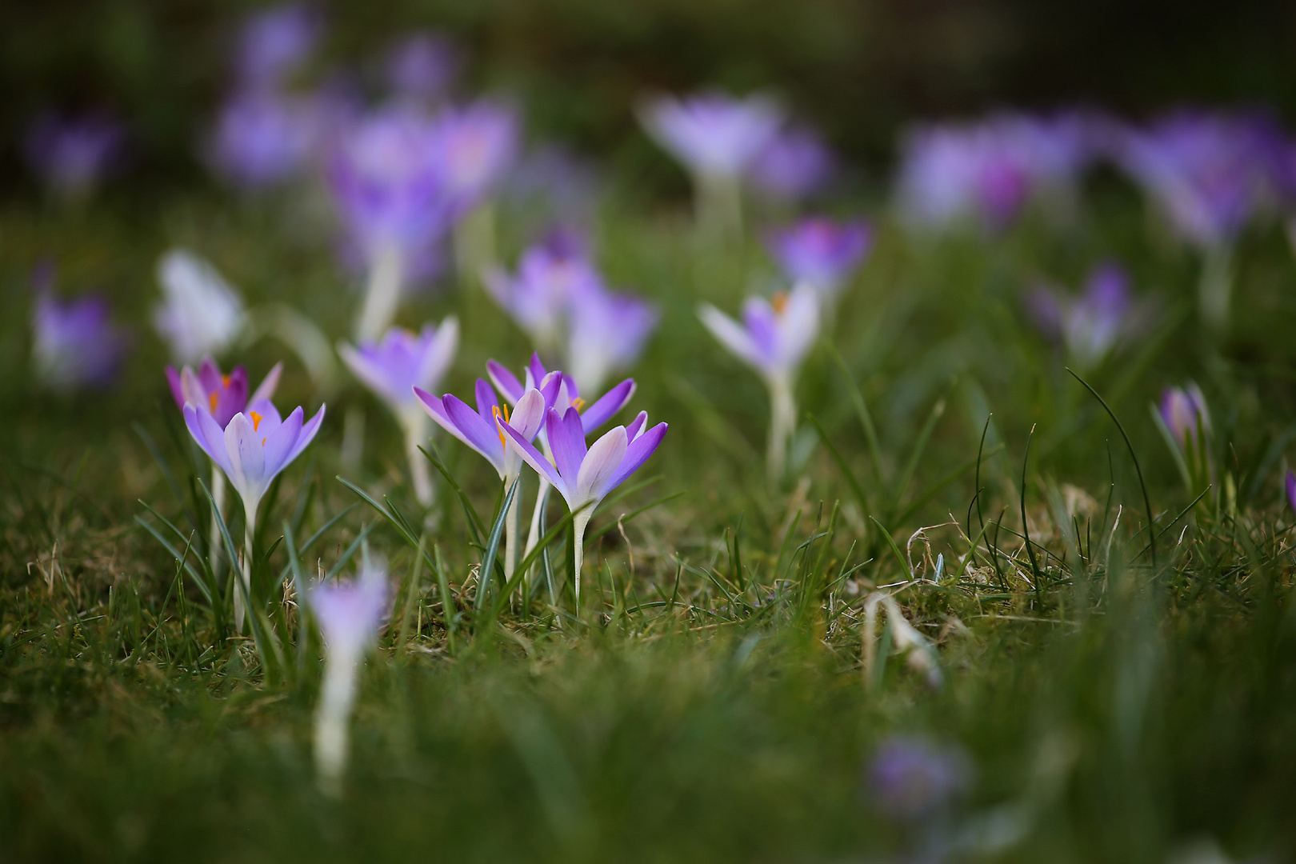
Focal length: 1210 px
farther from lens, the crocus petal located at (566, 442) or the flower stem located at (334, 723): The crocus petal
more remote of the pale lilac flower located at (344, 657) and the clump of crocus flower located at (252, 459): The clump of crocus flower
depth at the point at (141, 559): 60 cm
